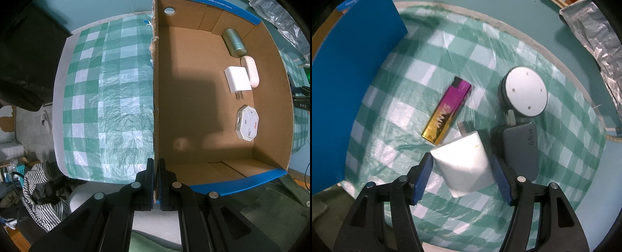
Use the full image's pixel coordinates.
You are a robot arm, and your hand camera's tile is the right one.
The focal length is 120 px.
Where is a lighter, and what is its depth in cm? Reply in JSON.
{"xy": [447, 110], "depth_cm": 12.8}
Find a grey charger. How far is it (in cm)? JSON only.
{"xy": [522, 149], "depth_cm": 10.3}
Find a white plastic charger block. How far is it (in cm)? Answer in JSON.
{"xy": [465, 163], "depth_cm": 11.0}
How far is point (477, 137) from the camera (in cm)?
11.1
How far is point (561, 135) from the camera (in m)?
0.141
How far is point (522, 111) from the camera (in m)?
0.112
